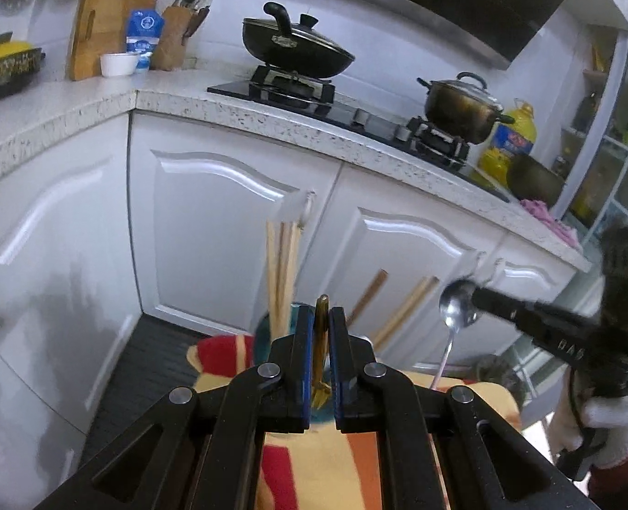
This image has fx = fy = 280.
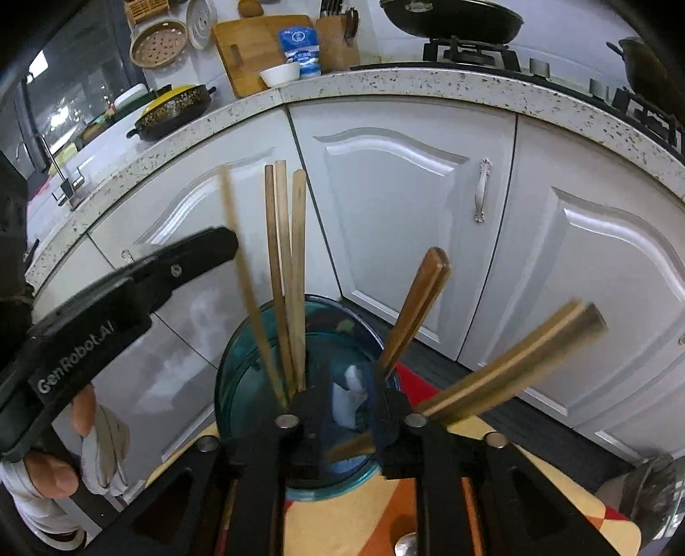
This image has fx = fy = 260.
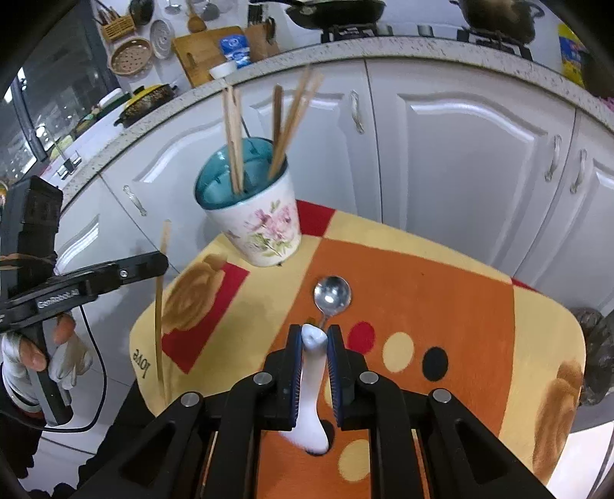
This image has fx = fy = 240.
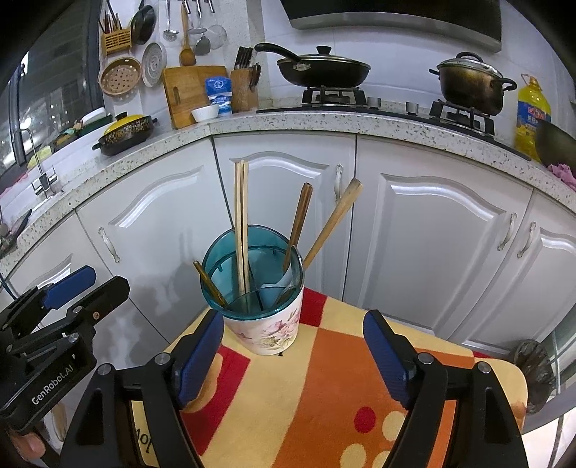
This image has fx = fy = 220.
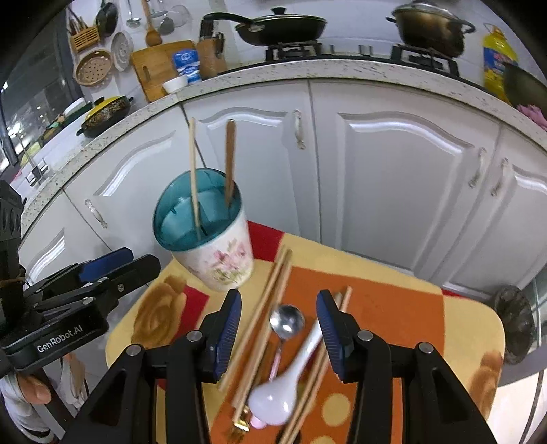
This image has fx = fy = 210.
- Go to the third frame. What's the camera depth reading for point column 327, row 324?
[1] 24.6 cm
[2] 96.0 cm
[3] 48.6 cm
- [1]
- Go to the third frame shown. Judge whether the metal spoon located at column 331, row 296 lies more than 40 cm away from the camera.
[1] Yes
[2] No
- [2]
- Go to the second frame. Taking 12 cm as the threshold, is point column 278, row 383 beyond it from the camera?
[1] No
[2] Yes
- [2]
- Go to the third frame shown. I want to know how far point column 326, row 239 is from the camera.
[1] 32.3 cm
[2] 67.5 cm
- [1]
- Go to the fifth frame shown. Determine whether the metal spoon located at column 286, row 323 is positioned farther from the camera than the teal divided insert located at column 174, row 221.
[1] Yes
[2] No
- [2]
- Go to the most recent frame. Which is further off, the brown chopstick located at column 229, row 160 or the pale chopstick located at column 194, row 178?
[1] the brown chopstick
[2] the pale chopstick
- [2]
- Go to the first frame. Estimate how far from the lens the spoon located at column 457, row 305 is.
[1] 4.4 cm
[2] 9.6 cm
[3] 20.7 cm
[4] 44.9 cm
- [3]
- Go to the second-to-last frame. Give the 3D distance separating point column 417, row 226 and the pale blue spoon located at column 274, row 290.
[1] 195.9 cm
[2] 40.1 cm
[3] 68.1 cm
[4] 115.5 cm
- [2]
